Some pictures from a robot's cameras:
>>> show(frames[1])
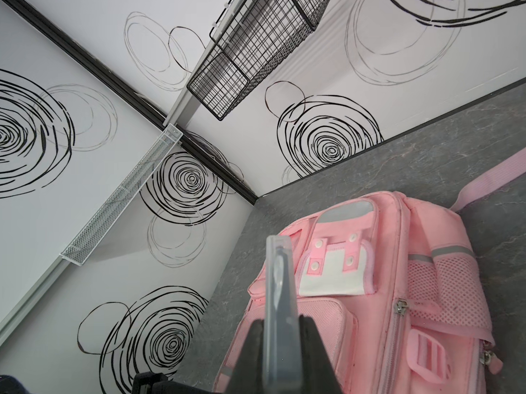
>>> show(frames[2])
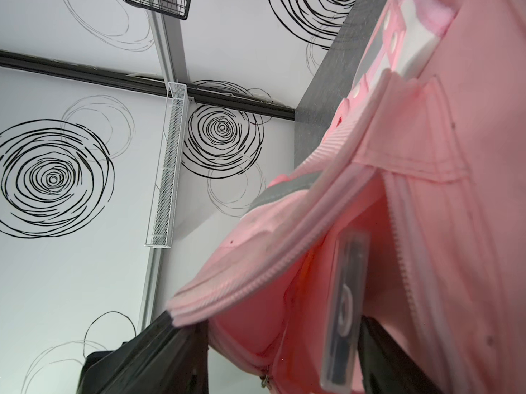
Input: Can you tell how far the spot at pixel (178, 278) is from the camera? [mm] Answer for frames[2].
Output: approx. 702mm
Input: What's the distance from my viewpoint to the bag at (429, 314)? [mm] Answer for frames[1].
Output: approx. 229mm
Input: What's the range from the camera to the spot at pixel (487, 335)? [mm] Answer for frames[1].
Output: approx. 195mm
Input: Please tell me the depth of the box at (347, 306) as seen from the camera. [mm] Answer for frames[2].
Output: approx. 87mm
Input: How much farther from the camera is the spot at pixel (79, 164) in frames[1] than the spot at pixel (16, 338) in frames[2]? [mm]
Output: 119mm
